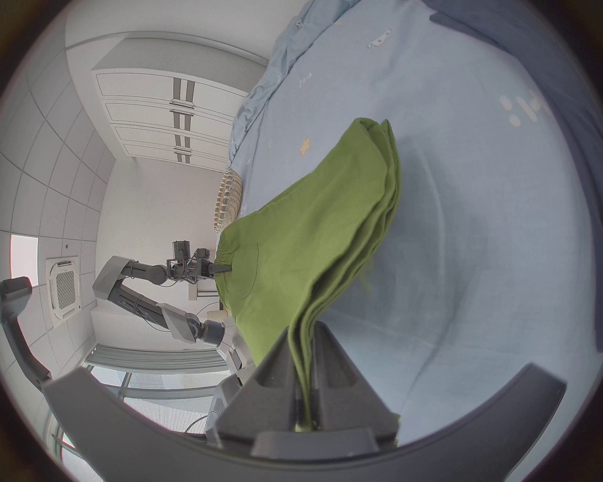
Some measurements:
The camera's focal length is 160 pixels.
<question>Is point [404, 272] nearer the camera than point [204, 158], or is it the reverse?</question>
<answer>point [404, 272]</answer>
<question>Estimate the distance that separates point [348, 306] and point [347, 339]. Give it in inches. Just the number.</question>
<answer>1.5</answer>
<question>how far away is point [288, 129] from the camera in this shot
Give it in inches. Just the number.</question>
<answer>13.4</answer>
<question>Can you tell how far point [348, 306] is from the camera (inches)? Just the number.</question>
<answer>6.4</answer>
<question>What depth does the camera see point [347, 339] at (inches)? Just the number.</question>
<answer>6.1</answer>
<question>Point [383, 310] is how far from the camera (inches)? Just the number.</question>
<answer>5.1</answer>
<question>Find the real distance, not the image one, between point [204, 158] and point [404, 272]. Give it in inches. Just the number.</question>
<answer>102.2</answer>
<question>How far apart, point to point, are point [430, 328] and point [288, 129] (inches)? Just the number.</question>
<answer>17.1</answer>
